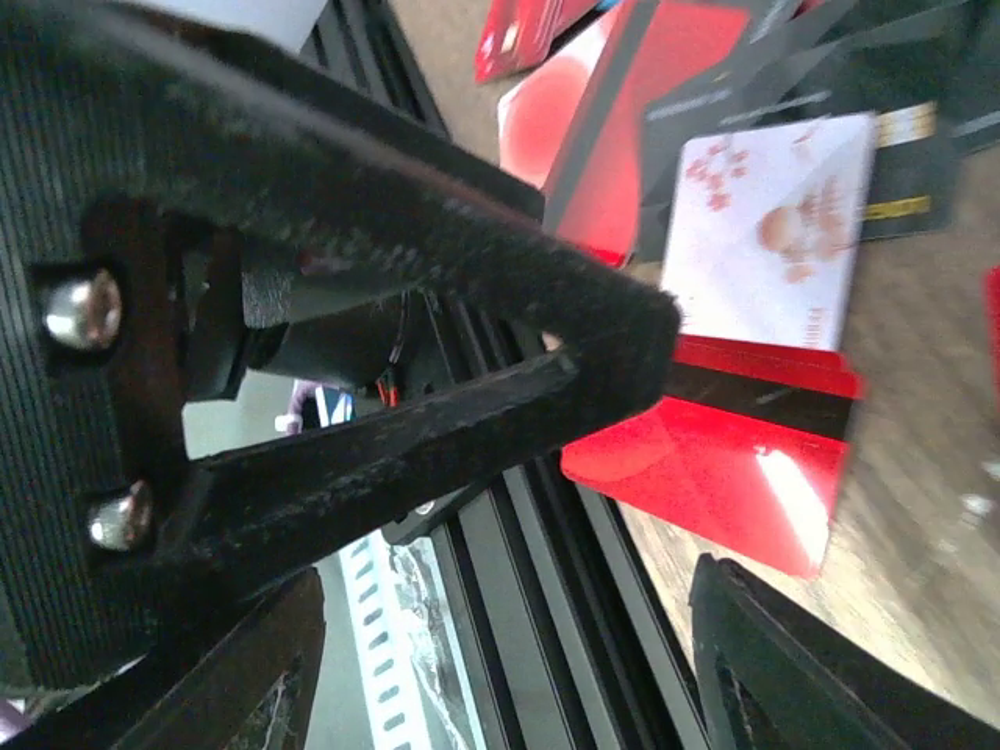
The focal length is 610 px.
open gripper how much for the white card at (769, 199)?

5.4 centimetres or so.

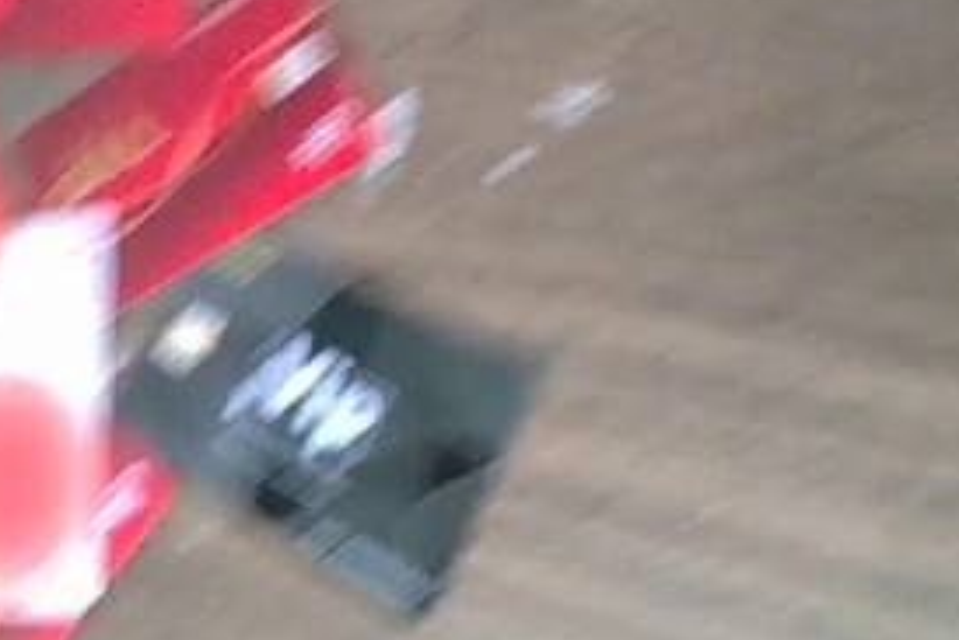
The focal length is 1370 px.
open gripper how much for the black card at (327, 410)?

4.9 centimetres or so.

